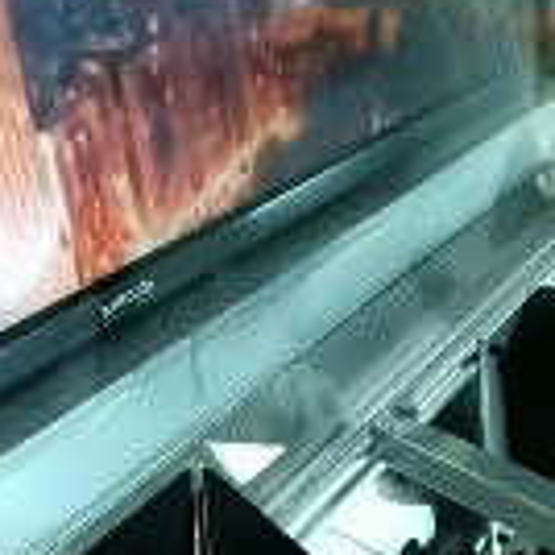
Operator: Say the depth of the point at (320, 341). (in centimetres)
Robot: approx. 46.0 cm
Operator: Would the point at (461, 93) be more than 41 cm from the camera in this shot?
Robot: yes
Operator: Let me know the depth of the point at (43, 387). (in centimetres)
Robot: approx. 32.2 cm
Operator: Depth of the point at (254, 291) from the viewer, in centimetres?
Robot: approx. 41.6 cm
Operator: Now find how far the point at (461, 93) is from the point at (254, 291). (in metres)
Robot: approx. 0.212 m
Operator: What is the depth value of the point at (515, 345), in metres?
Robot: approx. 0.612 m
